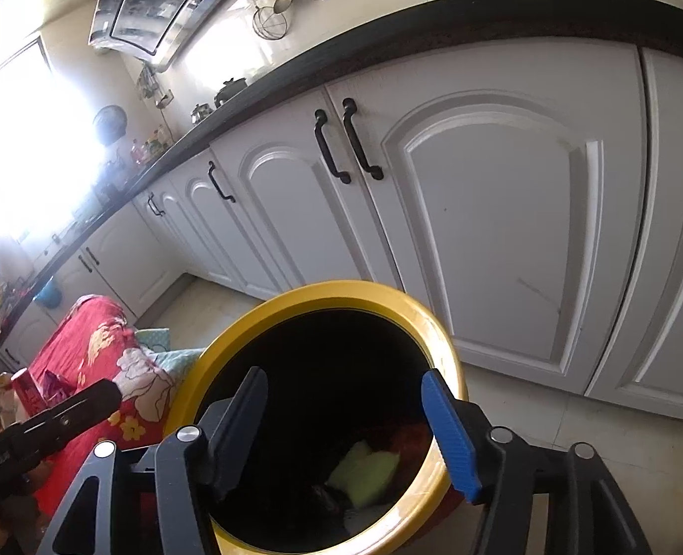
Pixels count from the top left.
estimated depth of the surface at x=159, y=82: 1.459 meters.
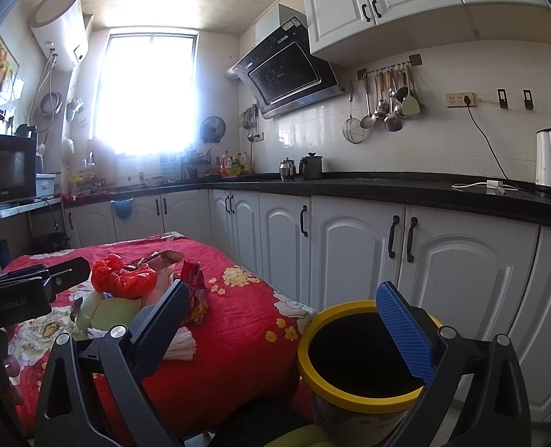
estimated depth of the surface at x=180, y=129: 2.149 meters.
